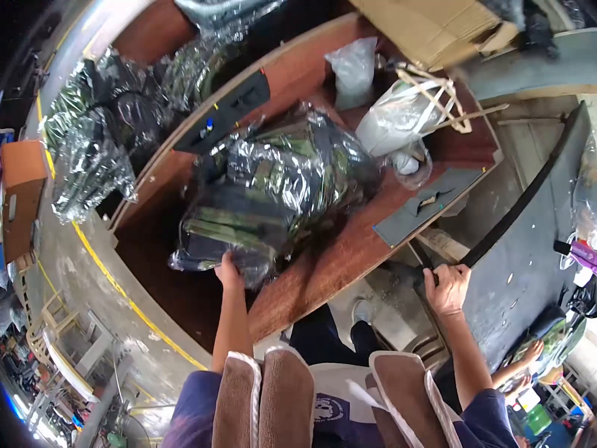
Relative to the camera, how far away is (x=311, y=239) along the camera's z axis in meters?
1.04

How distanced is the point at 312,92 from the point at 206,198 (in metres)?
0.63

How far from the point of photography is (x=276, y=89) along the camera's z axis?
65.2cm

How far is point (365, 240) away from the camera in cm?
74.6

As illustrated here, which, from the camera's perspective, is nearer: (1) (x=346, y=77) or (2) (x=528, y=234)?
(2) (x=528, y=234)

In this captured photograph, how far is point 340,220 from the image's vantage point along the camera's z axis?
1.03 meters

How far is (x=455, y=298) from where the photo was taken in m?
0.41

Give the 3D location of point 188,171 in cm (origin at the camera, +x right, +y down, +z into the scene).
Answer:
(-43.1, -20.6, 80.0)

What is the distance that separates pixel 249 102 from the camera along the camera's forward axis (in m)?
0.59

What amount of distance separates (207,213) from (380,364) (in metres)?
0.73

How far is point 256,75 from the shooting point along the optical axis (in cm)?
49.0

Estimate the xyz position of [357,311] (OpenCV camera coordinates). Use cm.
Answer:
(36.0, 54.1, 130.3)

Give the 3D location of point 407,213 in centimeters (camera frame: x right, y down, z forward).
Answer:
(33.9, -3.5, 65.4)

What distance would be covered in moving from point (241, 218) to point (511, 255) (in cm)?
84.7

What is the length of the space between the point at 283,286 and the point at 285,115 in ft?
2.39

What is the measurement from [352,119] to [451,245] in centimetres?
82.6

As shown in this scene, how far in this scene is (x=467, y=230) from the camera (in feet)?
3.99

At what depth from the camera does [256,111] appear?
0.73m

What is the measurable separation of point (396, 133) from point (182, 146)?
68.0 cm
